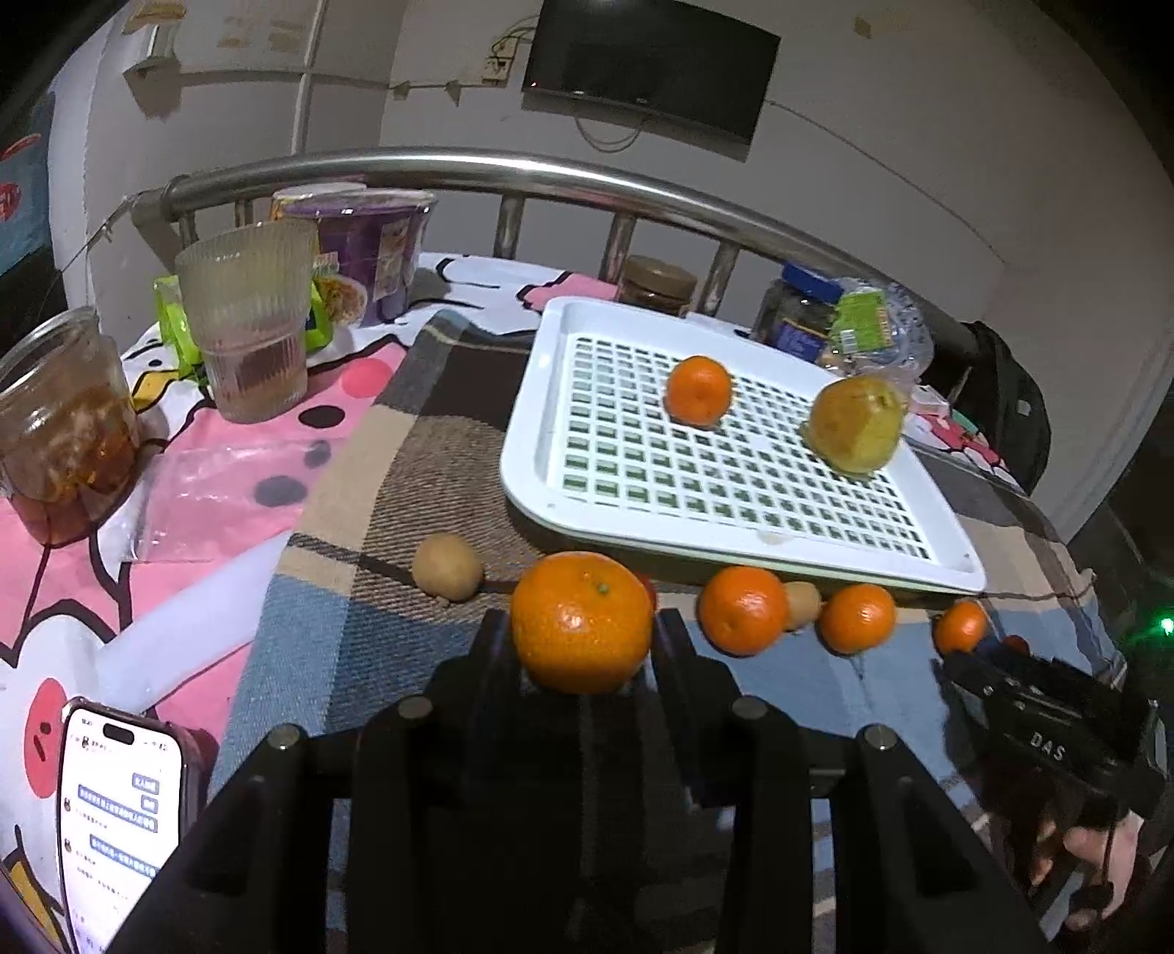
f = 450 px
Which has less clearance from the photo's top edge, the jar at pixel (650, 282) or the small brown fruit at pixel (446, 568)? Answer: The jar.
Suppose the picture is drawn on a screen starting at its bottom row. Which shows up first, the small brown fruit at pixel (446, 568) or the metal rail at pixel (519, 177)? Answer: The small brown fruit.
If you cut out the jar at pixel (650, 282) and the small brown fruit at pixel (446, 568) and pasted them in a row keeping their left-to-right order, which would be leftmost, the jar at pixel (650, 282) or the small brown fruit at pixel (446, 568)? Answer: The small brown fruit.
